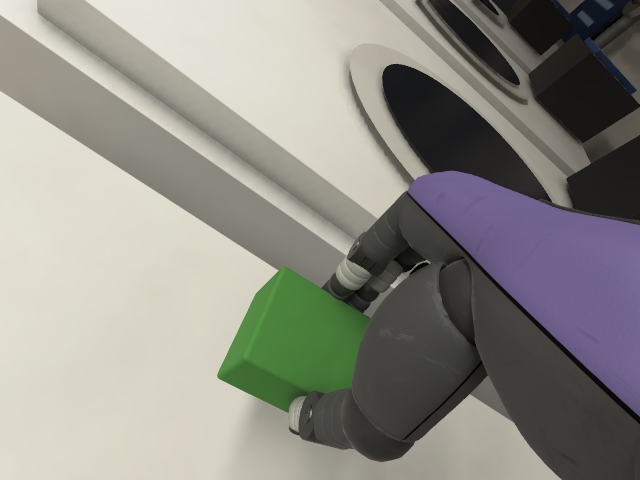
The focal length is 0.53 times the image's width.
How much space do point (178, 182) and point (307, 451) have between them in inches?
12.68

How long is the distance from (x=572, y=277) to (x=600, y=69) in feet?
5.323

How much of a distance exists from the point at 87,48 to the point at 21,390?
0.344 metres

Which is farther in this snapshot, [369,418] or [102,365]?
[102,365]

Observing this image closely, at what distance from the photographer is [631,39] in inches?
72.20

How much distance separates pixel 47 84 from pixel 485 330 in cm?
47.7

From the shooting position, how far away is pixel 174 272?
24.5 cm

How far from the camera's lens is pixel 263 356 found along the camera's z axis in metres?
0.141

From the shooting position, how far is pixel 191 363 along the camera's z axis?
0.222 m

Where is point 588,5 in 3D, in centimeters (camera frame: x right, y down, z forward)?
(176.5, -154.2, 229.4)

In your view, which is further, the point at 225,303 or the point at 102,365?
the point at 225,303

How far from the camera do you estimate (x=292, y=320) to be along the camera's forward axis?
6.16 inches

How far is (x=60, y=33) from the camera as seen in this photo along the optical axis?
0.353 meters

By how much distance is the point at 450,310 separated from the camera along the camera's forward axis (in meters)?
0.078

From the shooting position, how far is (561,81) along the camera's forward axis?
1.284m

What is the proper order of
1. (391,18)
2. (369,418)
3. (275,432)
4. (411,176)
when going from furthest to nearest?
(391,18) → (411,176) → (275,432) → (369,418)

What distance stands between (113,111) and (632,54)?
2.407 metres

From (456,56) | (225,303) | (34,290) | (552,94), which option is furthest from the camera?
(552,94)

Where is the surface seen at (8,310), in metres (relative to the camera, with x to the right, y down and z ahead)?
(-0.166, 0.037, 0.186)

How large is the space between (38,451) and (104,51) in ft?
1.186

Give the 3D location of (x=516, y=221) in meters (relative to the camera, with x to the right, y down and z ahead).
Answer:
(0.042, -0.004, 0.074)

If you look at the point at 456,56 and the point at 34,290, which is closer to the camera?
the point at 34,290

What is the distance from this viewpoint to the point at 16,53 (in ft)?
1.158
